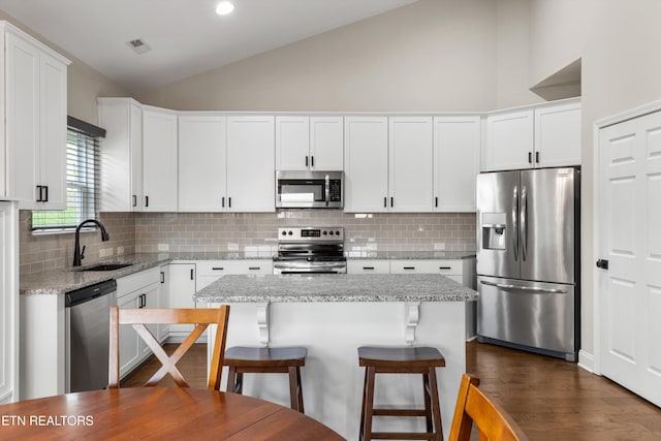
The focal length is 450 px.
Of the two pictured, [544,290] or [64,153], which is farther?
[544,290]

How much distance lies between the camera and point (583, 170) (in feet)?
12.8

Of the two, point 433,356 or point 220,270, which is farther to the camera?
point 220,270

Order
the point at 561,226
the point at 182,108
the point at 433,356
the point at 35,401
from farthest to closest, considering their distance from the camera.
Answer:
the point at 182,108 > the point at 561,226 > the point at 433,356 > the point at 35,401

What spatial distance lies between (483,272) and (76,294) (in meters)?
3.63

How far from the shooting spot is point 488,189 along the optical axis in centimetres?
456

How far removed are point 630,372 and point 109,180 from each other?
474cm

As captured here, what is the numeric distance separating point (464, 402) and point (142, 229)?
4.88 m

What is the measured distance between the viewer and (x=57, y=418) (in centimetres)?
121

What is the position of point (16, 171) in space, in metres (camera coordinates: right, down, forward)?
(-1.80, -0.28, 2.56)

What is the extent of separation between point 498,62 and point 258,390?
4.62 m

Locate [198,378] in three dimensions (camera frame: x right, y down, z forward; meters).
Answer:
(-1.06, 1.27, 3.59)

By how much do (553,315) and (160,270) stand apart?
147 inches

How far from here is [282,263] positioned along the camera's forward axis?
4.68 metres

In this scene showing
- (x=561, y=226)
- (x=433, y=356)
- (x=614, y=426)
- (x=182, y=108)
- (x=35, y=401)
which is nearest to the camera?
(x=35, y=401)

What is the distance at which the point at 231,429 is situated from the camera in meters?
1.16

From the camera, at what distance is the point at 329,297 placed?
2213mm

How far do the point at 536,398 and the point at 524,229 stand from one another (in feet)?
5.35

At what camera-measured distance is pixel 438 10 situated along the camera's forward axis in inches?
208

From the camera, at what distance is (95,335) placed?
2.94 meters

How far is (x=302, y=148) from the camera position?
16.2ft

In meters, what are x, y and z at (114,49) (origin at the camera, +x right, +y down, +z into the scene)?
(-1.93, -1.53, 4.00)

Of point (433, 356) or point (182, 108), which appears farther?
point (182, 108)
